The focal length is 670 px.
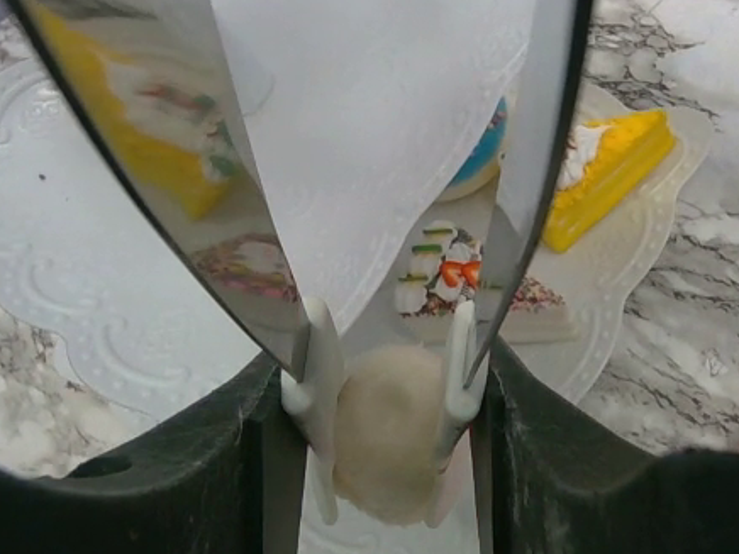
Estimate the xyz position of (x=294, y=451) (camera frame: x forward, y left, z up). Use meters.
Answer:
(0.114, 0.012, -0.029)

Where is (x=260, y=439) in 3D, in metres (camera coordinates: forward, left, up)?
(0.092, 0.015, -0.022)

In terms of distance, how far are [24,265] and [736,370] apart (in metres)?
0.256

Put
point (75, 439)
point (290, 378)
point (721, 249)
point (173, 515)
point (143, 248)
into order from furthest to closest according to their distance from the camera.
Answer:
point (75, 439), point (721, 249), point (143, 248), point (290, 378), point (173, 515)

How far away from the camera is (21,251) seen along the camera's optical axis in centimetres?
21.3

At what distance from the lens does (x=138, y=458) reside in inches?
3.27

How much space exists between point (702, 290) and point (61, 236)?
0.799 ft

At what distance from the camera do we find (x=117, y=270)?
0.205m

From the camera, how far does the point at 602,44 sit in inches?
13.69

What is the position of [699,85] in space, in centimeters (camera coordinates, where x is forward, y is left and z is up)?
(31.5, -16.5, 9.6)

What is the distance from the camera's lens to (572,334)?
272mm

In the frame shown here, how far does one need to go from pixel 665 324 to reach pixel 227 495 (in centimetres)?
23.7

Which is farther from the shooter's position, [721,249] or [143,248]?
[721,249]

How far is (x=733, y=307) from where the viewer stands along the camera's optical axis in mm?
262

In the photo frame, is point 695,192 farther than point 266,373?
Yes

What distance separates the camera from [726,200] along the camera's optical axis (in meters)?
0.284

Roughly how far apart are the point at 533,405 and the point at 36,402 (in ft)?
1.132

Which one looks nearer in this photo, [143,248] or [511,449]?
[511,449]

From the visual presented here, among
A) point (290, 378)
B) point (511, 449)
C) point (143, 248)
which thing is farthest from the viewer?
point (143, 248)

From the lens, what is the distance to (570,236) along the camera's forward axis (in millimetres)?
288

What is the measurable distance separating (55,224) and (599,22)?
293mm

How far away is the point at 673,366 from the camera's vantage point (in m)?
0.261
